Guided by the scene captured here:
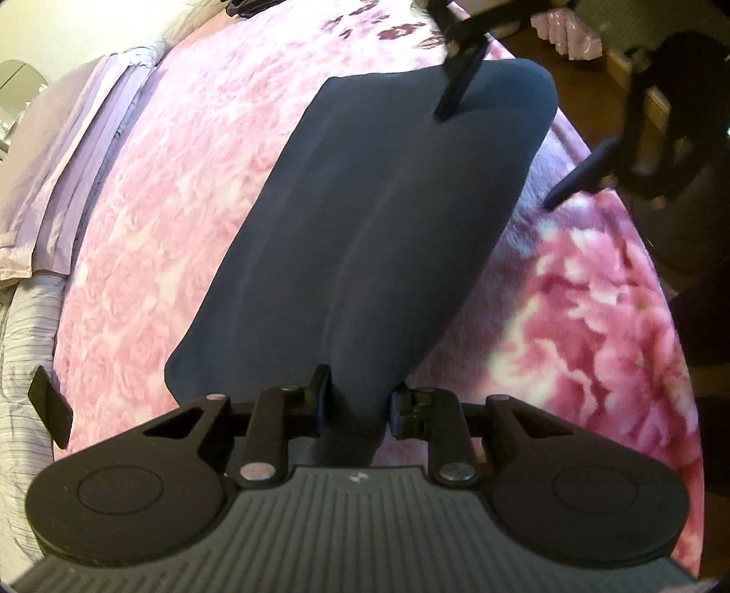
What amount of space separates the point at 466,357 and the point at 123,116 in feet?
3.49

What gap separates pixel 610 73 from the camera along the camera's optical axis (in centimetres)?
73.9

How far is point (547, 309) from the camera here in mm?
164

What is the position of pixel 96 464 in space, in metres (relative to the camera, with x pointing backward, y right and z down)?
(-0.050, -0.057, 0.036)

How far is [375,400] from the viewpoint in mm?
124

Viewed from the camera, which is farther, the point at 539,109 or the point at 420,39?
the point at 420,39

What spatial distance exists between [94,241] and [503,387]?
0.74 meters

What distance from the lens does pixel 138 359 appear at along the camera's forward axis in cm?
33.0

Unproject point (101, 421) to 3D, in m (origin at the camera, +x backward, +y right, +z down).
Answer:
(-0.341, -0.354, 0.173)

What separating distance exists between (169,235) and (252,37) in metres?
0.50

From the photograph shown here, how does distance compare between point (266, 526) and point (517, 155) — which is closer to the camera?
point (266, 526)

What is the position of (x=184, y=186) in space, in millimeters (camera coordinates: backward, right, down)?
(-400, -237, -148)

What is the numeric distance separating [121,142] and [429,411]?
40.42 inches

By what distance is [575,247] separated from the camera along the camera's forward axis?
0.17 m

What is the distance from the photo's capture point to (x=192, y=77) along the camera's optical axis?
608mm

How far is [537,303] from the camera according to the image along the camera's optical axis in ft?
0.55

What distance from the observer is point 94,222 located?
1.897 ft

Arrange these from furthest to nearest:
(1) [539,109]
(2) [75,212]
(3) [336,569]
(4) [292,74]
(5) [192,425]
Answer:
(2) [75,212]
(4) [292,74]
(1) [539,109]
(5) [192,425]
(3) [336,569]

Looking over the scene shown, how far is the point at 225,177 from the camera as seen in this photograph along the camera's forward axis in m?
0.35

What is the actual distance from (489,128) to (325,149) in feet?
0.46

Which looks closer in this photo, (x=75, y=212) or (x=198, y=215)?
(x=198, y=215)

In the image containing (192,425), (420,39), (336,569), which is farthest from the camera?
(420,39)

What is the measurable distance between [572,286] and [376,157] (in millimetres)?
147
